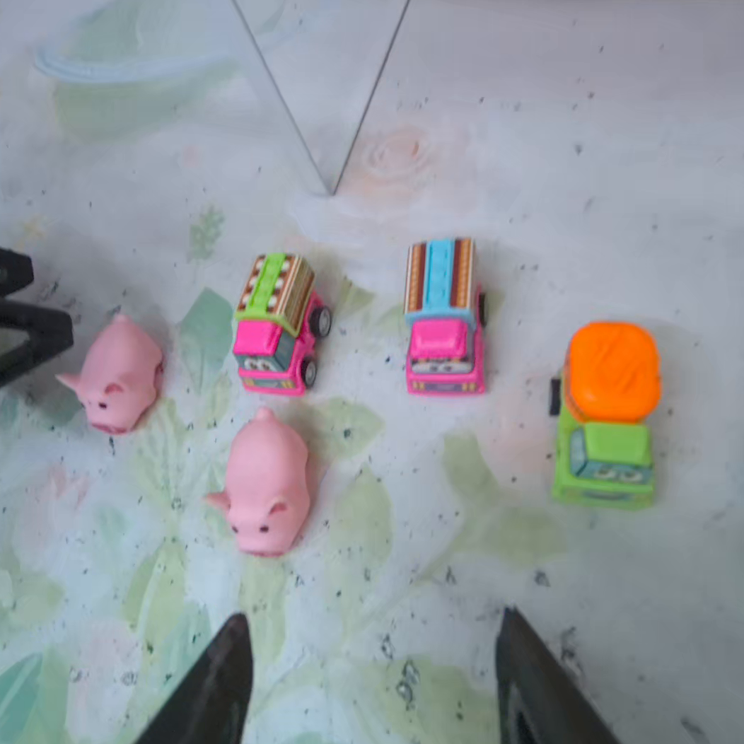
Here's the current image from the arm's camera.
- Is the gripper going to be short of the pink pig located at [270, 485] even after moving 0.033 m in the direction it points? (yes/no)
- Yes
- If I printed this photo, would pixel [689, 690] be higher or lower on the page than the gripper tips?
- Lower
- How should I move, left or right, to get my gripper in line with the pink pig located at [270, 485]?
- Left
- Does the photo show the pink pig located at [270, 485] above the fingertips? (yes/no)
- Yes
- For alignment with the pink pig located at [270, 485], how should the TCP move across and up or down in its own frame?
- 0.035 m left, 0.024 m down
